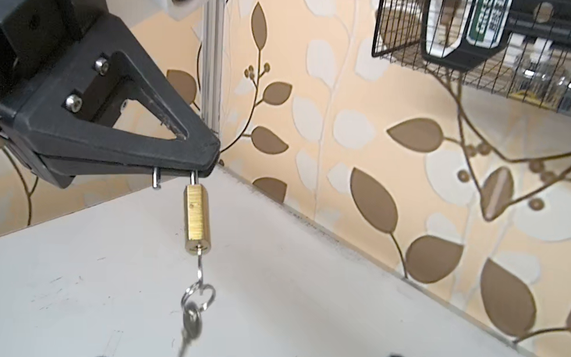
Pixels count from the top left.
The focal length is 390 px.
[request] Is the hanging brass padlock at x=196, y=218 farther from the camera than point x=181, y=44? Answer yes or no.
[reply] No
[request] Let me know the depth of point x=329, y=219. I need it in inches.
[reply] 30.0 inches
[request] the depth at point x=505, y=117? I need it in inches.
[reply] 20.7 inches
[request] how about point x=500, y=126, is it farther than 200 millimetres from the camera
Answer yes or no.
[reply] Yes
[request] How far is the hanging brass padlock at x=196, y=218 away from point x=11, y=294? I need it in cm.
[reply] 49.5 centimetres
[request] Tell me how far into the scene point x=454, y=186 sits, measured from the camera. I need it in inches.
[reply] 23.3 inches
